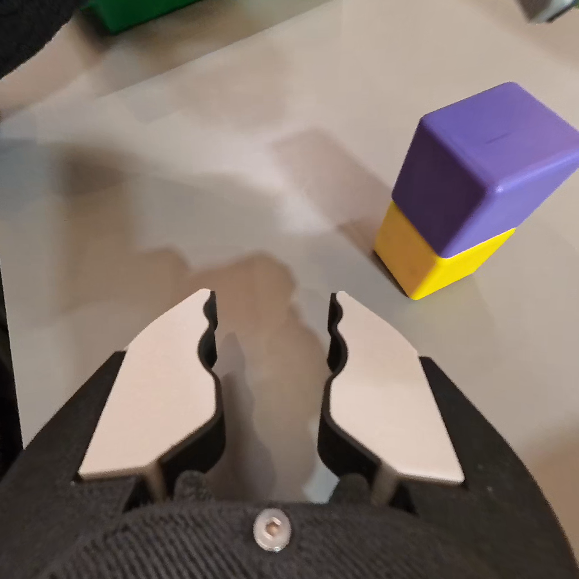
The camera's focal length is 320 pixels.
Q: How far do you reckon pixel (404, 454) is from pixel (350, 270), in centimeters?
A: Somewhere around 13.3 cm.
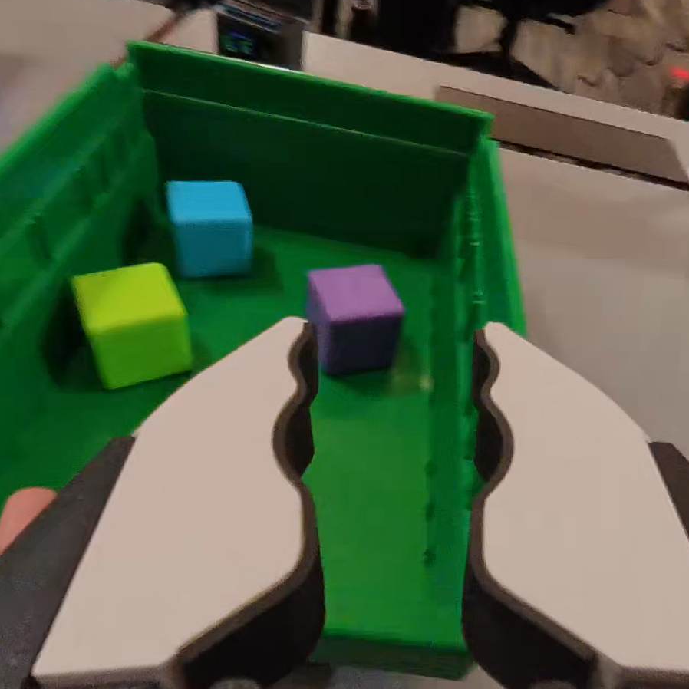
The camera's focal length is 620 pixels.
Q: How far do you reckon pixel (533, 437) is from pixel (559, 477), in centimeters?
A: Somewhere around 0.9 cm.
